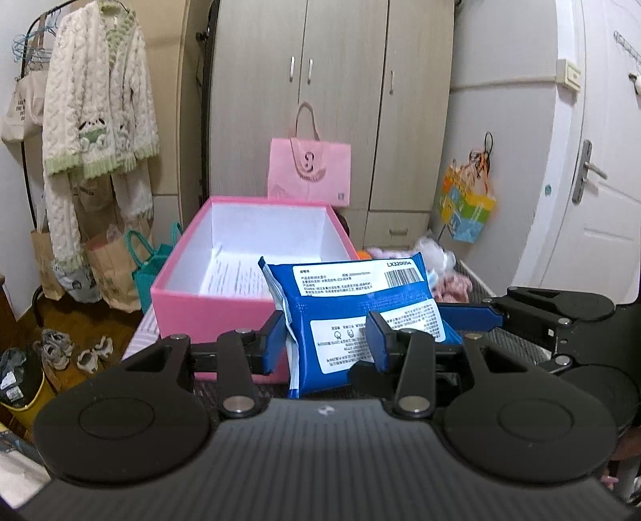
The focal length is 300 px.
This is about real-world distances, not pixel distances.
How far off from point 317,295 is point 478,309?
103mm

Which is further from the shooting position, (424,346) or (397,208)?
(397,208)

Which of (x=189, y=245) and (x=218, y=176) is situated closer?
(x=189, y=245)

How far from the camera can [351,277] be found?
0.187m

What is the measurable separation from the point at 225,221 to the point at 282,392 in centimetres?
31.9

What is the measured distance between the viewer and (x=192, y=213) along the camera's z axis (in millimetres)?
1371

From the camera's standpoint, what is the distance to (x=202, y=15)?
3.353 feet

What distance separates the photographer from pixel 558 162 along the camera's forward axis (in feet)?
2.246

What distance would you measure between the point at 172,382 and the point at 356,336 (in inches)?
4.38

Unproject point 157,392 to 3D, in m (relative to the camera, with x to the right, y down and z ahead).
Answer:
(-0.040, 0.035, 0.058)

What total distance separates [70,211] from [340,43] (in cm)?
117.6

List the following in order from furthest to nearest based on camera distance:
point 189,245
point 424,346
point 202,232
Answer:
point 202,232 > point 189,245 > point 424,346

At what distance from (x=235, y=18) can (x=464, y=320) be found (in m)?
1.251

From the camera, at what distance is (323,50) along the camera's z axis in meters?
1.006

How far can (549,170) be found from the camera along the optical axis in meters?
0.698

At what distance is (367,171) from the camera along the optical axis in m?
1.268

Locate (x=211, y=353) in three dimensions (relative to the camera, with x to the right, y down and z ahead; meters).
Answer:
(-0.039, 0.036, 0.094)

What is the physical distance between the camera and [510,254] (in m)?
0.872

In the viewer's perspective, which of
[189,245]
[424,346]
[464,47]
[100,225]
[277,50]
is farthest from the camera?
[100,225]

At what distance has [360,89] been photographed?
1108 mm

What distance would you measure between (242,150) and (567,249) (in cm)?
129.6

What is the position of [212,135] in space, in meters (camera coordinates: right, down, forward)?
(-0.437, -0.445, 1.065)

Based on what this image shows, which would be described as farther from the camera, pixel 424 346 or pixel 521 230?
pixel 521 230
